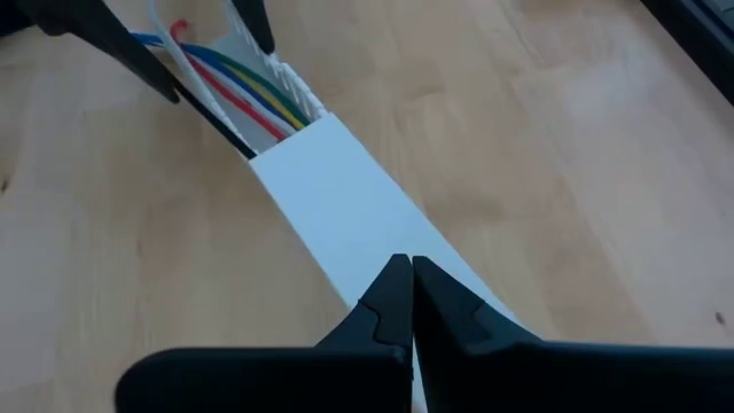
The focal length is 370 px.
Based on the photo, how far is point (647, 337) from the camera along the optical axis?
0.188 meters

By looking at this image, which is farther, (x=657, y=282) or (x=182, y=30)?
(x=182, y=30)

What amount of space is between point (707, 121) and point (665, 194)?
67mm

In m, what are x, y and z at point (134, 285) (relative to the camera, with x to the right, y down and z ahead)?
(-0.135, 0.044, 0.215)

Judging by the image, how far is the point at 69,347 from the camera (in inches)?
7.92

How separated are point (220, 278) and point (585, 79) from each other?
0.895 ft

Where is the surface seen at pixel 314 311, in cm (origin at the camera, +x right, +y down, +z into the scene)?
(-2.9, 5.6, 20.3)

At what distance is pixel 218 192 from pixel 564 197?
0.213m

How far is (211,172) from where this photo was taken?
0.799ft

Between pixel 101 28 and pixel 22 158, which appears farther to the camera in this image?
pixel 22 158

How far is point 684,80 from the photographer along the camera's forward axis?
254 mm

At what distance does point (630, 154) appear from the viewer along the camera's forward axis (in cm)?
23.3

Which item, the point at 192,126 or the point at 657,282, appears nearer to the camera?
the point at 657,282

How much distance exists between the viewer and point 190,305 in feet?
0.681

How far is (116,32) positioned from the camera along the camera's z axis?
0.182 metres

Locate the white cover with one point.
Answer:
(367, 246)

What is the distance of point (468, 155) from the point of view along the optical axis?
9.41 inches

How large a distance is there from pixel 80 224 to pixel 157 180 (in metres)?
0.053
